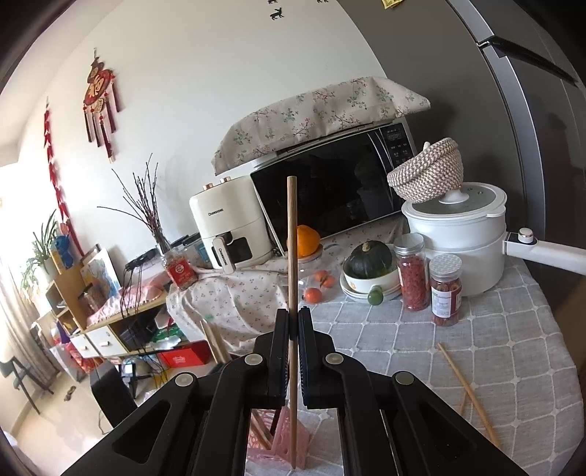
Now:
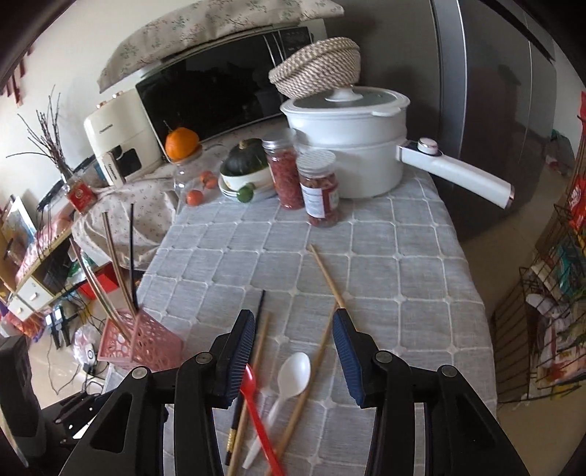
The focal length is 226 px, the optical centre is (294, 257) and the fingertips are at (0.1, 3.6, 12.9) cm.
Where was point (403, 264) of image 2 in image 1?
[515, 349]
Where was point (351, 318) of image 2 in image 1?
[478, 404]
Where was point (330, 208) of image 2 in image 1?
[455, 308]
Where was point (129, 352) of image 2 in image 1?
[273, 445]
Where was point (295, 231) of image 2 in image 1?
[422, 331]
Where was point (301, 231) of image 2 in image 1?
[428, 331]
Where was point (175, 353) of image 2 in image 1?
[303, 445]
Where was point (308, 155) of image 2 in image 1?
[437, 260]
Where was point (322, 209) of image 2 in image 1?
[449, 310]
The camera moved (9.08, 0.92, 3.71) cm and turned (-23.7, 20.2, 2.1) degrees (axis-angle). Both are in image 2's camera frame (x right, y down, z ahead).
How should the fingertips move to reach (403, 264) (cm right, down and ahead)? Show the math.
Same point in image 1: (515, 349)
Lens distortion: too large to triangulate
Estimated depth ≈ 29.8 cm
Right of the camera ≈ 15.7 cm
Down from the camera ≈ 0.9 cm
From the fingertips = (right, down, depth) - fingertips = (15.7, 0.9, 29.8) - (0.1, 3.6, 12.9) = (15.6, -2.7, 16.9) cm
Between the fingers? no
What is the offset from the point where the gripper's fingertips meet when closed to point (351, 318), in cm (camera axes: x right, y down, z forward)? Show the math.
Same point in image 1: (478, 404)
Lens distortion: too large to triangulate
Estimated depth ≈ 26.8 cm
Right of the camera ≈ 7.1 cm
Down from the camera ≈ 7.6 cm
From the fingertips = (right, down, depth) - fingertips = (7.1, 7.6, 26.8) - (0.1, 3.6, 12.9) = (7.0, 4.0, 13.9) cm
Between the fingers? no
